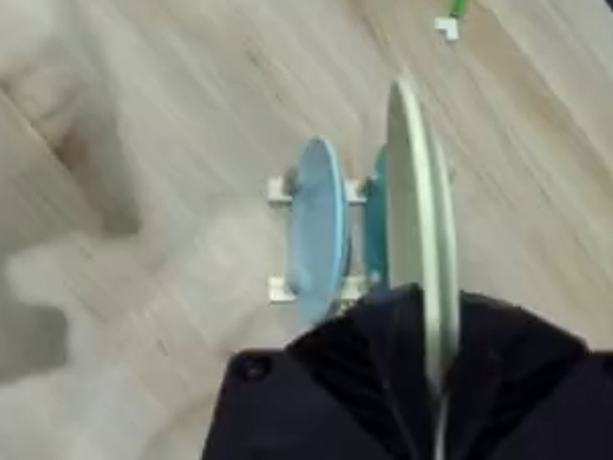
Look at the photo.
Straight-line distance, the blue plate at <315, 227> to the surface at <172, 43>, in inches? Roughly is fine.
That's roughly 7 inches.
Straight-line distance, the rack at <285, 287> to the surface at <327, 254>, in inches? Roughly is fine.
That's roughly 3 inches.
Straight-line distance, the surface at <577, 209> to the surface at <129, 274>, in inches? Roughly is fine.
That's roughly 13 inches.
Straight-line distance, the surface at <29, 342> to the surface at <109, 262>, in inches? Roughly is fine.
That's roughly 3 inches.
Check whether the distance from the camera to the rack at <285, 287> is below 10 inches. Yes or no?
No.
